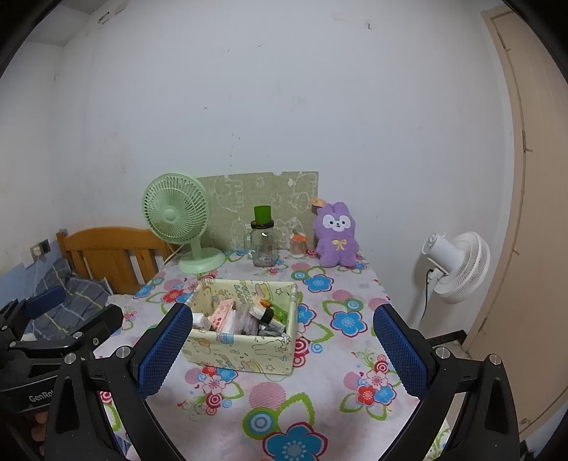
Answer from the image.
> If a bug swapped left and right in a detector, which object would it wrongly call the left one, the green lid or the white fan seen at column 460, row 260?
the white fan
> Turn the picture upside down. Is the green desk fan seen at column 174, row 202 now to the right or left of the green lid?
right
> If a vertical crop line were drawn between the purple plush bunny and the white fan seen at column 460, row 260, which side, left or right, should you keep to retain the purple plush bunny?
left
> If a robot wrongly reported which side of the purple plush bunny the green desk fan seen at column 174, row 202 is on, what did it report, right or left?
right
